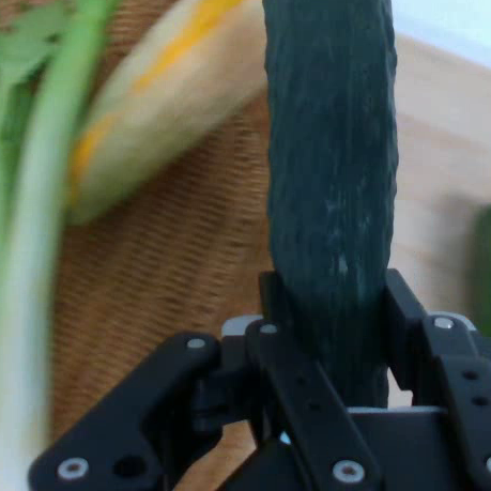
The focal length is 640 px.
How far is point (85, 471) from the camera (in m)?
0.102
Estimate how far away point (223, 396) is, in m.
0.144
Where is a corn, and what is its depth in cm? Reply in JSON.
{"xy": [168, 95], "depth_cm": 30.3}
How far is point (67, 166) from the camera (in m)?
0.345
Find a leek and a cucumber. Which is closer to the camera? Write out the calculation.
Leek: at (17, 244), depth ≈ 33.9 cm
Cucumber: at (331, 180), depth ≈ 17.1 cm
Comparison: 17.1 < 33.9
Answer: cucumber
